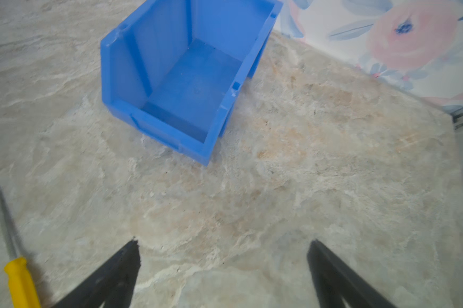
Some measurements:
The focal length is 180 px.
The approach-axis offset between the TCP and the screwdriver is 0.036 m.
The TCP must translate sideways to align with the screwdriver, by 0.216 m left.
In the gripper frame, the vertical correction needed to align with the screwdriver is 0.119 m down.
